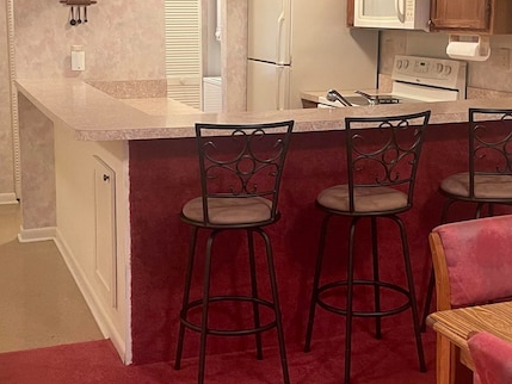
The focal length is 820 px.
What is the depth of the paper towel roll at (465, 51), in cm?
436.7
